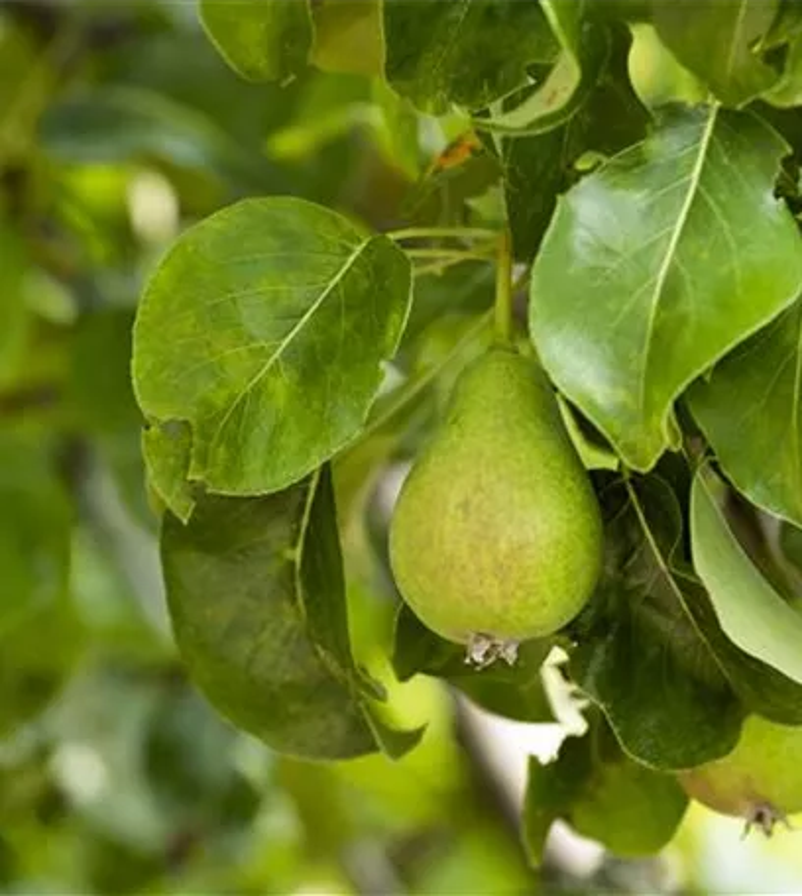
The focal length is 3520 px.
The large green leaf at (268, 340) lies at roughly 71.7cm from the camera.
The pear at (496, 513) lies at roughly 69.4cm from the camera.
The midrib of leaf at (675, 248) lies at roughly 67.0cm from the camera.
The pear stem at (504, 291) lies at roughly 74.4cm from the camera.
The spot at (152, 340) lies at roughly 71.0cm from the camera.
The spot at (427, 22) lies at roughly 69.4cm from the camera.
